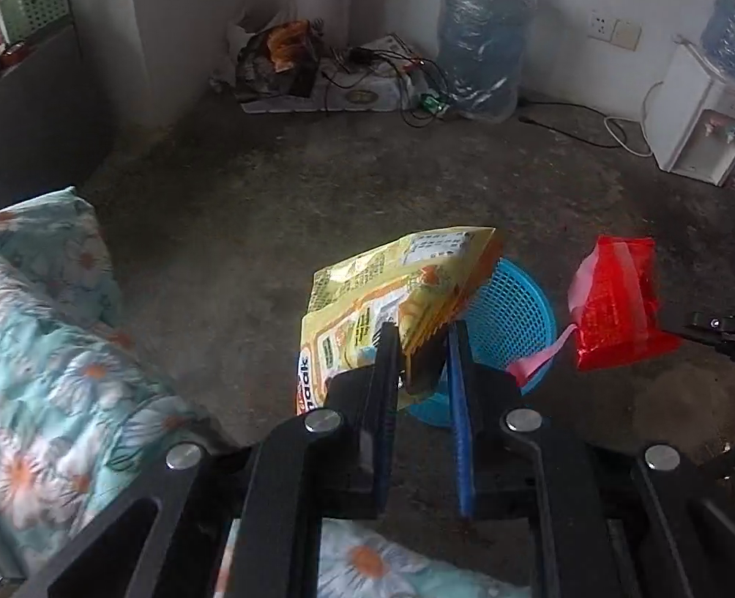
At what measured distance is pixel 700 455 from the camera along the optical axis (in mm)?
674

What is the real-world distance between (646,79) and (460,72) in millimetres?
661

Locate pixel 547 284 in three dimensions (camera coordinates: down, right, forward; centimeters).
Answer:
(-2.3, 37.7, 89.9)

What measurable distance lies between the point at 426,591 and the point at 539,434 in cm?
17.4

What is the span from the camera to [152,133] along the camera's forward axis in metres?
1.143

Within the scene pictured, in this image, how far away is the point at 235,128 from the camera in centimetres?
115.4

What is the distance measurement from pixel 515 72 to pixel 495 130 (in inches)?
7.27

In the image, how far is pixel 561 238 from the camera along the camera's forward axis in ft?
3.174

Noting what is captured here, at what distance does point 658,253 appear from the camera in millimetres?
951

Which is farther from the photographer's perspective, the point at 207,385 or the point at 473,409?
the point at 207,385

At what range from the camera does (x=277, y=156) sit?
109.3cm

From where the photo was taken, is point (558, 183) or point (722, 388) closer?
point (722, 388)

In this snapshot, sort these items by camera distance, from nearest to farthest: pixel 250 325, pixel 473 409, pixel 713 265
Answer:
pixel 473 409, pixel 250 325, pixel 713 265

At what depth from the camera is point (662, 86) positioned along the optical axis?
3.625 feet

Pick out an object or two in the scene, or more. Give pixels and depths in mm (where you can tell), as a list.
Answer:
- yellow snack bag (382, 302): 140 mm
- blue mesh basket (512, 305)
- water jug (484, 47)
- floral blanket (34, 344)
- red bag (618, 305): 234 mm
- water dispenser (709, 118)

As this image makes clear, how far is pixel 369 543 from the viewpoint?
0.703 feet

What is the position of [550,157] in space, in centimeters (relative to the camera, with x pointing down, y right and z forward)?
(-38.5, 50.8, 113.3)

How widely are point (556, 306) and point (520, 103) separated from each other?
764 millimetres
